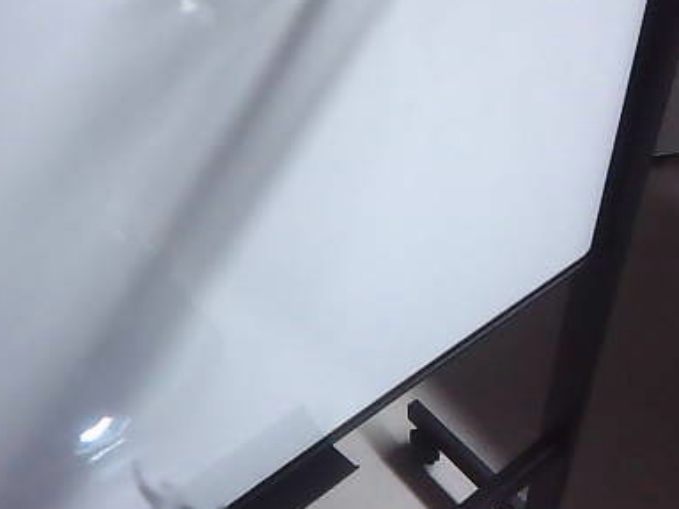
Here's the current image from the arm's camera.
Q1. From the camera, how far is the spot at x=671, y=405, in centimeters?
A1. The spot at x=671, y=405 sits about 145.1 centimeters away.

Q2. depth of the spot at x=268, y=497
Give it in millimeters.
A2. Looks like 619 millimeters.

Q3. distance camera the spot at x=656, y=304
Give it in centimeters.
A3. The spot at x=656, y=304 sits about 160.9 centimeters away.

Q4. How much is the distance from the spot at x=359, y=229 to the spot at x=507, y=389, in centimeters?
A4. Straight line: 104.5 centimeters.

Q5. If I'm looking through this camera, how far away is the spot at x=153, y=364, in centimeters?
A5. The spot at x=153, y=364 sits about 46.3 centimeters away.

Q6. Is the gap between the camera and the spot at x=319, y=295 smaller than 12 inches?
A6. No.

